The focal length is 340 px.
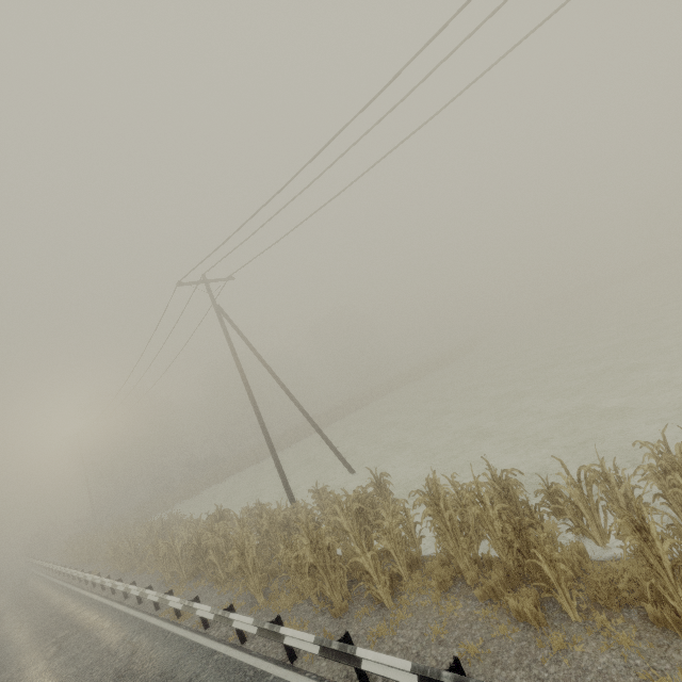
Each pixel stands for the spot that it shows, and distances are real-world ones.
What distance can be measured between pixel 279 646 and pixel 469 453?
10.5 meters

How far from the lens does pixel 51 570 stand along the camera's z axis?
28250 mm

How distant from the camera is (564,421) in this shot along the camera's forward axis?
13.9m

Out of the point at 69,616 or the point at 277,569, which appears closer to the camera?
the point at 277,569

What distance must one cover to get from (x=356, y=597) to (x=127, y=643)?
7666 mm

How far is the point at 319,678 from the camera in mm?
5957

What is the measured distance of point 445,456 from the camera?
15.9 metres

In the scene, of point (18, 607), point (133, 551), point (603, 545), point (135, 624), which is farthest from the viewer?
point (18, 607)

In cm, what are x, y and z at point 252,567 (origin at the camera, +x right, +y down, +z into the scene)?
(-243, 618, 931)

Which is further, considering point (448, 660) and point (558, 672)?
point (448, 660)

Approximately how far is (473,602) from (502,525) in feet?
5.08

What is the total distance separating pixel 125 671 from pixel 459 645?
873 centimetres

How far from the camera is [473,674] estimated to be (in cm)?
496

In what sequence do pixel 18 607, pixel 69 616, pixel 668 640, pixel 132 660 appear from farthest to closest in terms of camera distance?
pixel 18 607 → pixel 69 616 → pixel 132 660 → pixel 668 640

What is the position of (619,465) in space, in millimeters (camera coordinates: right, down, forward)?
(7578, 3376, 9273)

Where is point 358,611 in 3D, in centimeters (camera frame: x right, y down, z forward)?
(37, 574, 725)

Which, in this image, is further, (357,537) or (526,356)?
(526,356)
